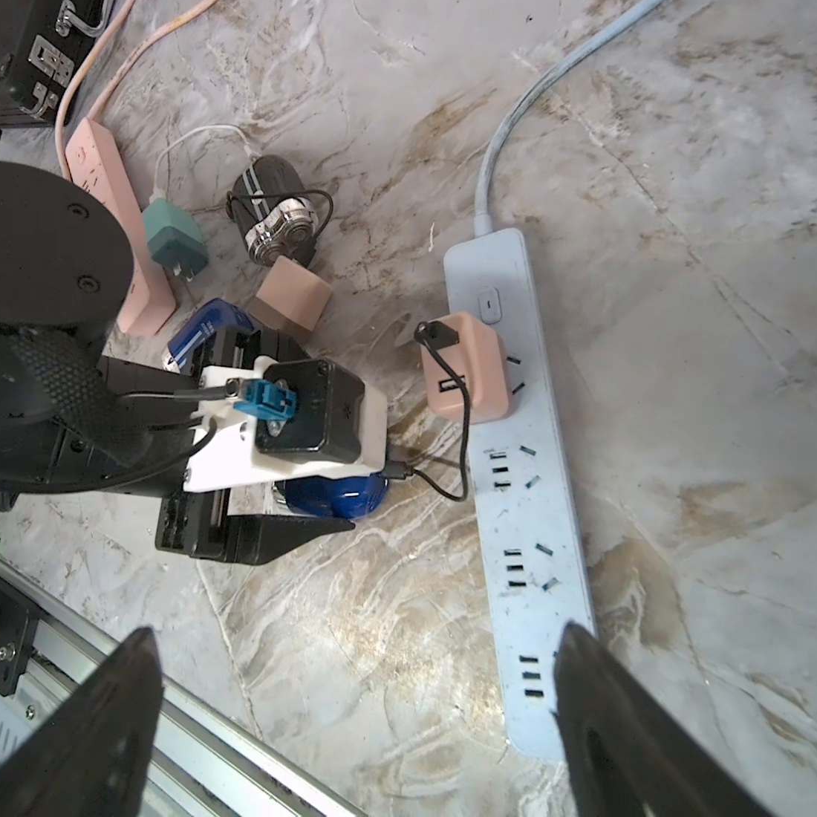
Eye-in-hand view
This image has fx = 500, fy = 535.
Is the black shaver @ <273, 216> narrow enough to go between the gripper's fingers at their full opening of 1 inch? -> no
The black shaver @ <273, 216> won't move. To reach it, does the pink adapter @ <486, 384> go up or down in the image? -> up
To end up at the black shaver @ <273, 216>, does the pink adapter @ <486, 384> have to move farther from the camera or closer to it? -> farther
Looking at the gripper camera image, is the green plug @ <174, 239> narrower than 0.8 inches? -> no
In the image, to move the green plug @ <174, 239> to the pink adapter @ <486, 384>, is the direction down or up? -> down
